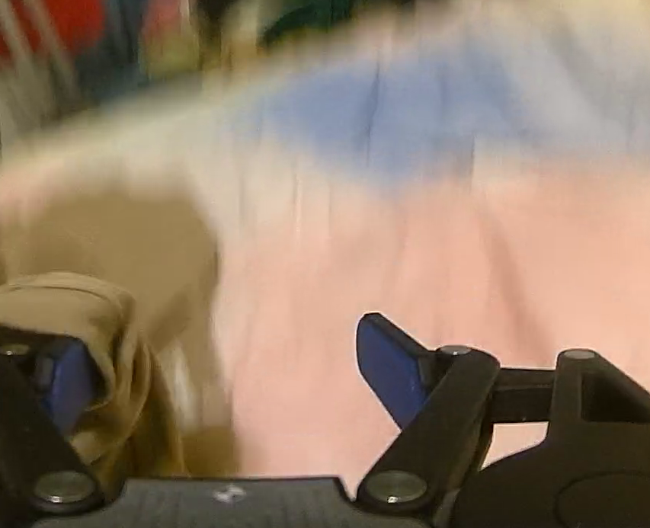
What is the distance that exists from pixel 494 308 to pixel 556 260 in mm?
50

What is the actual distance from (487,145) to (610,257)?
0.15 m

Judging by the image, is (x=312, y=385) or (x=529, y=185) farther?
(x=529, y=185)

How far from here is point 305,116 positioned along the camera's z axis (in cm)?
49.2

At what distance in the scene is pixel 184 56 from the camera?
1260 mm

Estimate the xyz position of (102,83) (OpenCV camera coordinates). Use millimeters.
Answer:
(-602, -490, 1407)

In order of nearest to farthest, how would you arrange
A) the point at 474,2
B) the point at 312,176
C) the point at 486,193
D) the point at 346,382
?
the point at 346,382, the point at 486,193, the point at 312,176, the point at 474,2

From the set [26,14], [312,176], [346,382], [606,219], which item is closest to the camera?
[346,382]

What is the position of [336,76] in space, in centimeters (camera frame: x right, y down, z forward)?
(1.4, -18.3, 53.7)

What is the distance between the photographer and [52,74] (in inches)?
44.51

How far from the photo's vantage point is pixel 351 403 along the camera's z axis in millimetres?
269

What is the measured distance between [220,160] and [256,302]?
18.3cm

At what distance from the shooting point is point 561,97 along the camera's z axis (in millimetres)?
437

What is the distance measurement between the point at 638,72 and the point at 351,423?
0.37 m

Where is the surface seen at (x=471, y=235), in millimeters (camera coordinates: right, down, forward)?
(92, -16, 347)

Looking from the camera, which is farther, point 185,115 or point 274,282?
point 185,115

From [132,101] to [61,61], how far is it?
203 mm

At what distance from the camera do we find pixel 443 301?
30.7cm

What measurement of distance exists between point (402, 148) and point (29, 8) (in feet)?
3.35

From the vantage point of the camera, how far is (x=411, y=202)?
0.39 meters

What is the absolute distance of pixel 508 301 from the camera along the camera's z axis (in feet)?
0.97

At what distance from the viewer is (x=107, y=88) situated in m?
1.37

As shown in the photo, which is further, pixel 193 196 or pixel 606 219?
pixel 193 196
